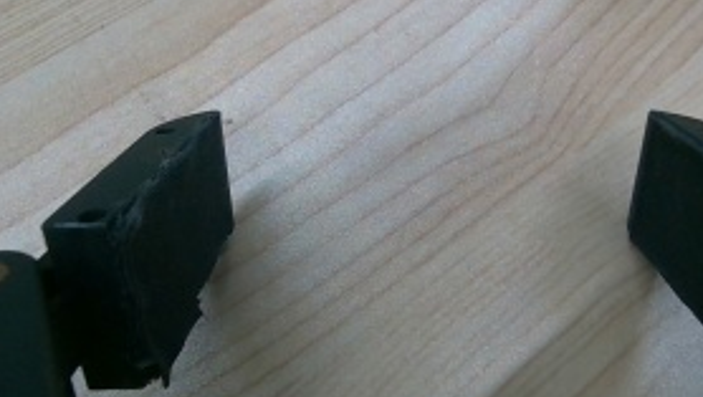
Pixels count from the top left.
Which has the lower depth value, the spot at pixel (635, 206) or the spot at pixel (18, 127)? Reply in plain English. The spot at pixel (635, 206), it seems.
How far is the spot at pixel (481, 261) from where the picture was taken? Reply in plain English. 9.9 cm from the camera.
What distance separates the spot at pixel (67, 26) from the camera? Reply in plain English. It's roughly 12.3 cm from the lens.
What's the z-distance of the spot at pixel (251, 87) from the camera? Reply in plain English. Somewhere near 11.5 cm.
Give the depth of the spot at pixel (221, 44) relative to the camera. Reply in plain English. Maybe 11.9 cm.
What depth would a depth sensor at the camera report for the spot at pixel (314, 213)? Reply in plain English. The spot at pixel (314, 213) sits about 10.4 cm away.
